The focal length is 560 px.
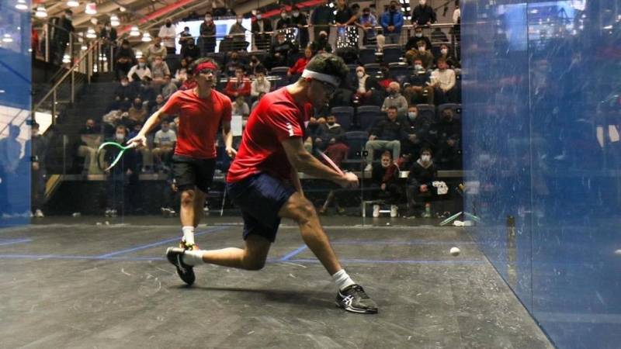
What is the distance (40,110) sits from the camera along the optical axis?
8211mm

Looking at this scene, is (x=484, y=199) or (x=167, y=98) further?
(x=167, y=98)

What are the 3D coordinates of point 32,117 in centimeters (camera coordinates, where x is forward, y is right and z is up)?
(761, -377, 77)

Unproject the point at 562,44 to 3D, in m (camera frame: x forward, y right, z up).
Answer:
(1.64, 0.74, 0.38)

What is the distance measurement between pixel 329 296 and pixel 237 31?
994cm

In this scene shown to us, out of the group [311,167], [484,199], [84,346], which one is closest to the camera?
[84,346]

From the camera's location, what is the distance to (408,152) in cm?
683

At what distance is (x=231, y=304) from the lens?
2.46 m

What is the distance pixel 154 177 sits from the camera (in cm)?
774

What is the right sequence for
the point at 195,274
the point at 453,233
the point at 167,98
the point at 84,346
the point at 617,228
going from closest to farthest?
the point at 617,228, the point at 84,346, the point at 195,274, the point at 453,233, the point at 167,98

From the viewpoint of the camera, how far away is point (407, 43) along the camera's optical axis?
9969 millimetres

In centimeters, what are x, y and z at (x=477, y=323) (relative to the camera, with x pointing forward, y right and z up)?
(211, 63, -56)

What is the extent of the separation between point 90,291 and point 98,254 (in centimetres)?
150

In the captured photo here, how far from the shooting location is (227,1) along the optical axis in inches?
772

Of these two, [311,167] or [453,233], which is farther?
[453,233]

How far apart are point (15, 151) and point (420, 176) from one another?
16.6 feet

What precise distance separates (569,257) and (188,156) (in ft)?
8.40

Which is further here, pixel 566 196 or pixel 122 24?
pixel 122 24

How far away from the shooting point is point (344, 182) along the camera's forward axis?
238 centimetres

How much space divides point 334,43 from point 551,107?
8.86m

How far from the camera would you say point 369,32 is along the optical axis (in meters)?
10.6

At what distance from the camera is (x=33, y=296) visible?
105 inches

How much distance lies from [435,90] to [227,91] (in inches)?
129
